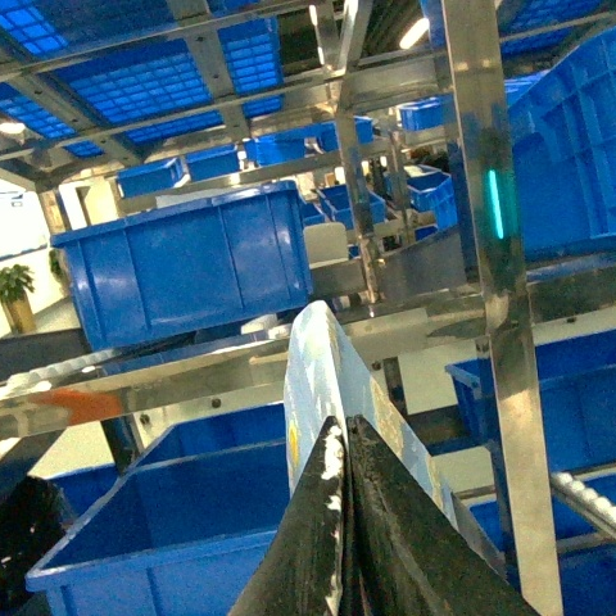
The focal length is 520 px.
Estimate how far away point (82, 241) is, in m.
0.727
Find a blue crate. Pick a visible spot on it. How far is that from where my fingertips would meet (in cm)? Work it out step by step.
Where the fingertips would meet: at (342, 433), depth ≈ 10.0 cm
Blue crate: at (203, 263), depth ≈ 72.5 cm
Ahead = object depth − fingertip depth = 72.5 − 10.0 = 62.5 cm
Right of the fingertips ≈ -14.0 cm
Down from the fingertips ≈ -9.7 cm
Straight-line distance = √(ahead² + right² + down²) = √(62.5² + (-14.0)² + (-9.7)²) = 64.8 cm
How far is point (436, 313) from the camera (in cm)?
41.9
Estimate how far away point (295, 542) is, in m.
0.067
